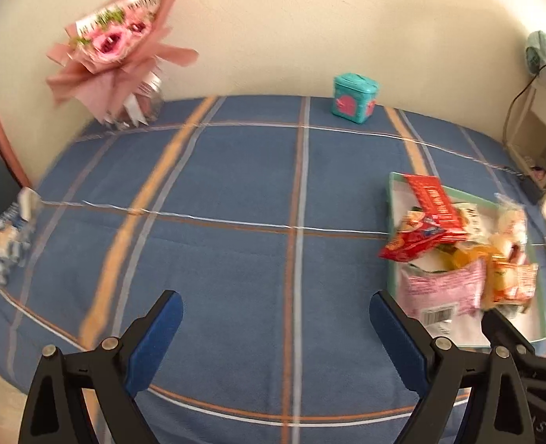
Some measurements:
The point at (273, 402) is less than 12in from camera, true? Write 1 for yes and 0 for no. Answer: 1
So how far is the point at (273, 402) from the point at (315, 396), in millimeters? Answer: Approximately 38mm.
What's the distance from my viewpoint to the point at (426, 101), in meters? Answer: Roughly 0.488m.
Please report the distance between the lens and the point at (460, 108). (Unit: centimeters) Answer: About 46.6cm from the camera.
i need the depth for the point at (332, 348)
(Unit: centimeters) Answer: Maybe 20.1cm.
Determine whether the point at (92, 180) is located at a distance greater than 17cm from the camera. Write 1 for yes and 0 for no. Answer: 1
